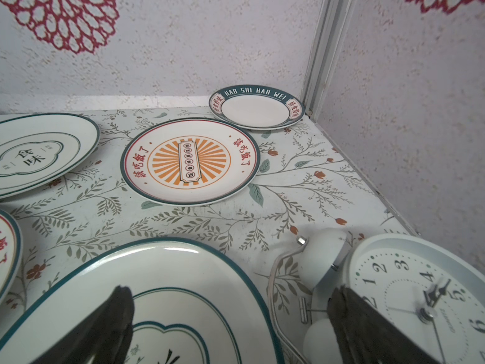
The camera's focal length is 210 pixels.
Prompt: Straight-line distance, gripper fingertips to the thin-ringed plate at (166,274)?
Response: Approx. 108 millimetres.

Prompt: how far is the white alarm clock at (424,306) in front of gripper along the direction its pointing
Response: Approx. 21 millimetres.

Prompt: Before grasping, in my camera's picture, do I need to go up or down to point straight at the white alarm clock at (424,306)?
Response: Down.

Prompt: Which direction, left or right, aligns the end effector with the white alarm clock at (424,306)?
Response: Right.

